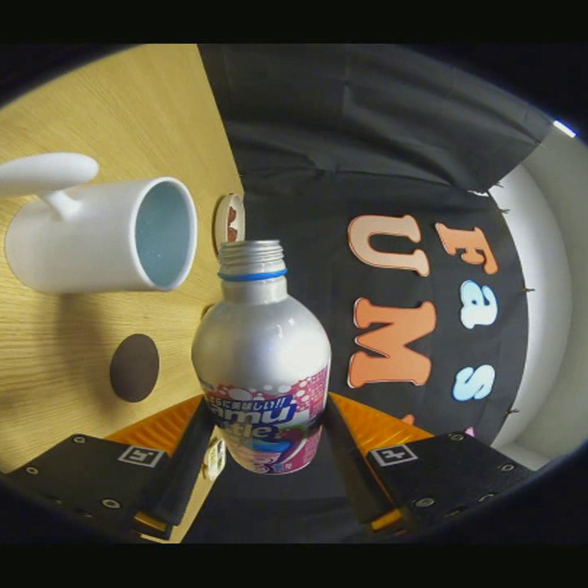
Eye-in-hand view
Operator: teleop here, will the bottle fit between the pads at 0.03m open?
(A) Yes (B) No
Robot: B
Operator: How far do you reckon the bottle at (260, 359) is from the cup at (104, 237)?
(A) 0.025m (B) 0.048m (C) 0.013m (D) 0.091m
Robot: D
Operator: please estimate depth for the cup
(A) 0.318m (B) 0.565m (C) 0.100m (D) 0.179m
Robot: C
